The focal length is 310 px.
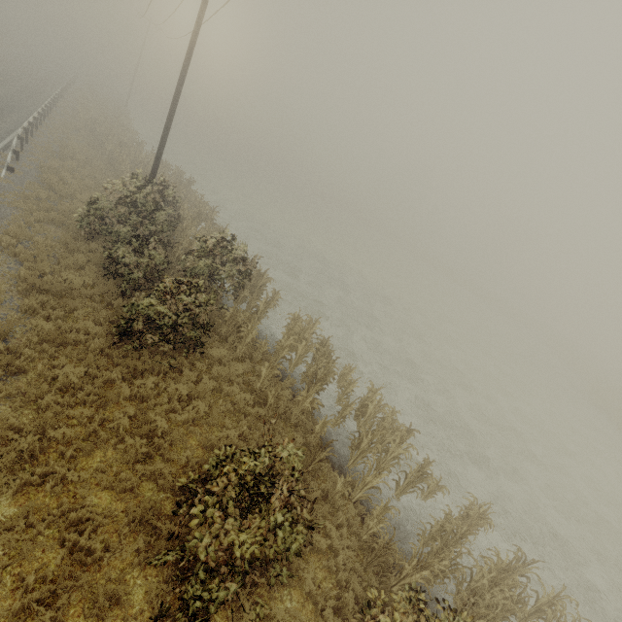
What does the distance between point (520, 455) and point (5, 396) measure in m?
21.5

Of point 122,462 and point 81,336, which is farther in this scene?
point 81,336

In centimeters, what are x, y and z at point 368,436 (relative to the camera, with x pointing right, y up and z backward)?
(183, -397, -982)

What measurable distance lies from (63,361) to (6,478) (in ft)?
10.7

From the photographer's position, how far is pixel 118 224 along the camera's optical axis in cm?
1284

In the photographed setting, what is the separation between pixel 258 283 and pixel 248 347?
5.15 m

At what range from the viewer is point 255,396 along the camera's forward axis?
1037 cm

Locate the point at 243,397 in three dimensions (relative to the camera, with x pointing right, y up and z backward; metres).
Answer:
(-2.18, -2.78, -10.05)

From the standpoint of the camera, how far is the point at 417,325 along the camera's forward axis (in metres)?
27.6

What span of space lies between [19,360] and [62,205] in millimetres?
9892

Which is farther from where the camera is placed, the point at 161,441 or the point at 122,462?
the point at 161,441

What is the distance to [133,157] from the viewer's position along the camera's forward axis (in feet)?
80.8

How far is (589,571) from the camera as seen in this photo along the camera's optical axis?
11805 mm

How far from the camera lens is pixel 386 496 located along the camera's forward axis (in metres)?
10.1

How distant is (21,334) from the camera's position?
859cm

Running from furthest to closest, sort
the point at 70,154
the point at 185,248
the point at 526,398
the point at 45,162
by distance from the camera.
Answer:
the point at 526,398 > the point at 70,154 > the point at 45,162 > the point at 185,248

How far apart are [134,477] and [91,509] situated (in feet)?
2.75

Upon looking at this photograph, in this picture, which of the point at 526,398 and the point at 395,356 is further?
the point at 526,398

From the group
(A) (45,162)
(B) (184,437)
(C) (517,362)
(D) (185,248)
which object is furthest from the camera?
(C) (517,362)

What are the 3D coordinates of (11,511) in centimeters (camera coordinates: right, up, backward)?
(-548, -367, -569)

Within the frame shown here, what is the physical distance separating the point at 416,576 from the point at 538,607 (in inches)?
178

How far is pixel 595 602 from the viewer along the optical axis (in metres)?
10.7

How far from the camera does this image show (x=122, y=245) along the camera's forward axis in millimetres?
12031
